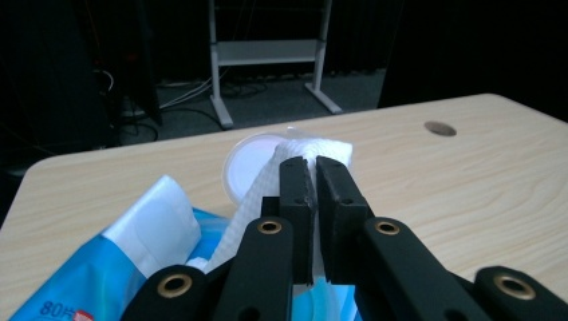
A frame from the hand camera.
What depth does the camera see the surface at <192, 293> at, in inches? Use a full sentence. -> The surface at <192, 293> is at a depth of 2.1 inches.
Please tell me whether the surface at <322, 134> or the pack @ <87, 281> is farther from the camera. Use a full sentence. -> Of the surface at <322, 134> and the pack @ <87, 281>, the more distant from the viewpoint is the surface at <322, 134>.
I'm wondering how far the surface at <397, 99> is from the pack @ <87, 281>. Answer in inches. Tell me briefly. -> Straight-line distance, the pack @ <87, 281> to the surface at <397, 99>: 65.1 inches.
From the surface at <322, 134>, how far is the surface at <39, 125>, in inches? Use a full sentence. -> Going straight from the surface at <322, 134> to the surface at <39, 125> covers 51.4 inches.
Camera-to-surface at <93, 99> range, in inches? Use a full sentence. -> The depth of the surface at <93, 99> is 50.1 inches.
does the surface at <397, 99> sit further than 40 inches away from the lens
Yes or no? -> yes
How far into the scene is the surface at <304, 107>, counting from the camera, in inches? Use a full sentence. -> In this image, the depth of the surface at <304, 107> is roughly 78.1 inches.
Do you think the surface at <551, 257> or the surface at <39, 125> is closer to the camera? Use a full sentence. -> In this photo, of the surface at <551, 257> and the surface at <39, 125>, the one closer to the camera is the surface at <551, 257>.
